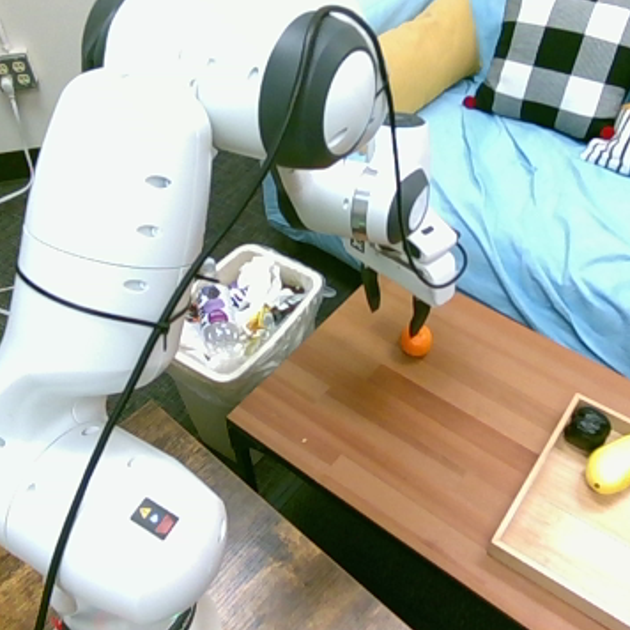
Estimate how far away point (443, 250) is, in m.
0.95
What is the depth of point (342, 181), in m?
0.85
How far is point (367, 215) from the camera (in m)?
0.84
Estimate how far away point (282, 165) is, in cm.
77.8
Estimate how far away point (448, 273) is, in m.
0.97
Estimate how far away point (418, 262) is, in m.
0.95
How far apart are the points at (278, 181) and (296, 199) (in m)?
0.04
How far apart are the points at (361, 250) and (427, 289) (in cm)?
13.6
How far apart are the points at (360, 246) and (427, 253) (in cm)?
15.9
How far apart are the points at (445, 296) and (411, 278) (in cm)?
5.5
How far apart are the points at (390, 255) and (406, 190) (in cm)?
19.5
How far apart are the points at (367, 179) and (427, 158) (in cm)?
11.0
